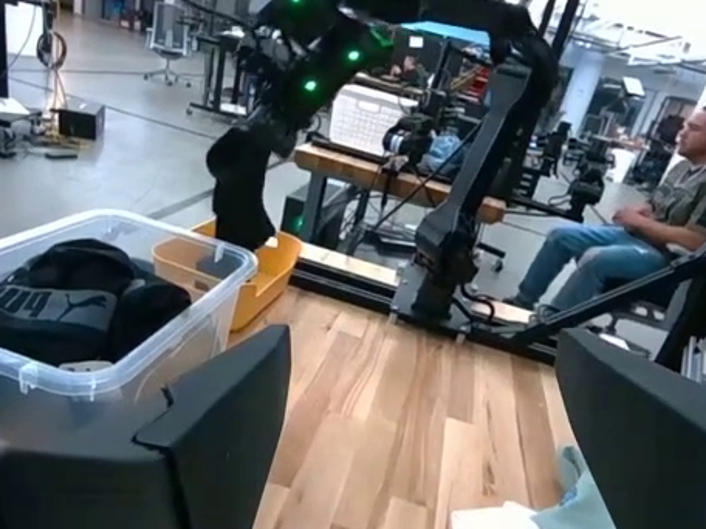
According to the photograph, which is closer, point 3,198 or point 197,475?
point 197,475

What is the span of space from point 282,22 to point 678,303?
705mm

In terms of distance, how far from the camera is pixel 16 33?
4.07 m

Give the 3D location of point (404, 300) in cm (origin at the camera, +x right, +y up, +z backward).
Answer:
(8.4, -5.9, -80.2)

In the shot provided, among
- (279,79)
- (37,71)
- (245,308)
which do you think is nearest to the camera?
(279,79)

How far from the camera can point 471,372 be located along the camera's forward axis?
0.70 meters

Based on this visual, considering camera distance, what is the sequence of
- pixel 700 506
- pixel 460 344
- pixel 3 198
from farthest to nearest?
pixel 3 198 > pixel 460 344 > pixel 700 506

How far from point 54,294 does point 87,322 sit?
0.04 m

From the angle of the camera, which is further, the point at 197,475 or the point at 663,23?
the point at 663,23

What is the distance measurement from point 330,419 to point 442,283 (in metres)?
0.31

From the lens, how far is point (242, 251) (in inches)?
20.70

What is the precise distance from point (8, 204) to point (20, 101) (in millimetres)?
1713

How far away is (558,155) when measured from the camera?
8.594 feet

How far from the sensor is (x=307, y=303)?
0.78 meters

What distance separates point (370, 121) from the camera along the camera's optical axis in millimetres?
2052

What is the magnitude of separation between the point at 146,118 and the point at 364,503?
17.817 ft

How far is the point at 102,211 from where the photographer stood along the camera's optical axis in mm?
538

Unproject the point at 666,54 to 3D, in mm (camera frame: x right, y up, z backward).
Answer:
(2405, 1609, -3706)

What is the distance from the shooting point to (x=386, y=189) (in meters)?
1.92

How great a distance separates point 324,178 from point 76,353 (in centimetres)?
169.2

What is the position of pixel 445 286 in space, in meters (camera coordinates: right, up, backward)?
(0.143, -0.035, -0.770)

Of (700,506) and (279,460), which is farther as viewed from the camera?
(279,460)

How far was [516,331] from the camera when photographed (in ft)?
2.52
